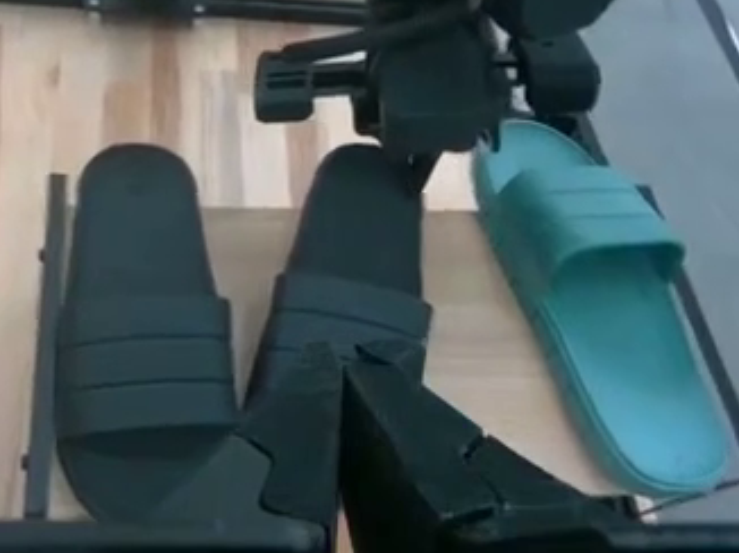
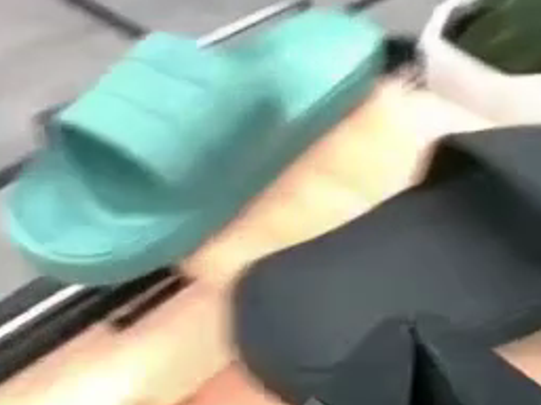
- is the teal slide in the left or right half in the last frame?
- Left
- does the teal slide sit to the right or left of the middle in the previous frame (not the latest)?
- Right
